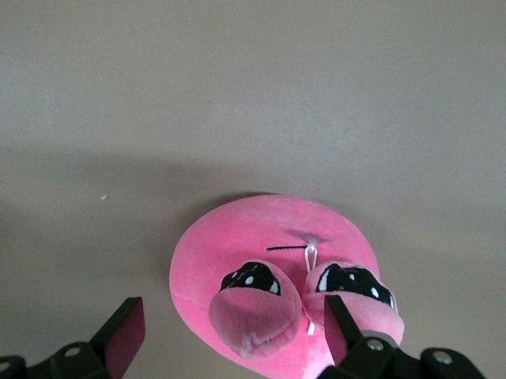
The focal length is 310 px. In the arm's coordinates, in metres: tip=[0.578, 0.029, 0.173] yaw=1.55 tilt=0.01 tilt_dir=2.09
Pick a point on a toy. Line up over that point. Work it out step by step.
Toy: pixel (261, 237)
Going straight down, the gripper lands at: (234, 301)
Offset right in the picture: about 0.018 m
Offset up in the picture: about 0.017 m
Picture right, in the arm's axes = (cos(yaw), sin(yaw)) = (cos(1.55), sin(1.55)) = (0.021, 1.000)
Picture up, in the arm's axes = (-sin(yaw), cos(yaw)) = (-1.000, 0.021)
Move = offset right * picture right + offset up * picture up = 0.018 * (0.021, 1.000) + 0.017 * (-1.000, 0.021) = (-0.017, 0.018) m
Target = tip + move = (0.578, 0.029) + (-0.017, 0.018) = (0.561, 0.047) m
Length of the move = sqrt((-0.017)^2 + 0.018^2) = 0.025 m
Lined up before the move (within 0.02 m)? 0.025 >= 0.02, so no
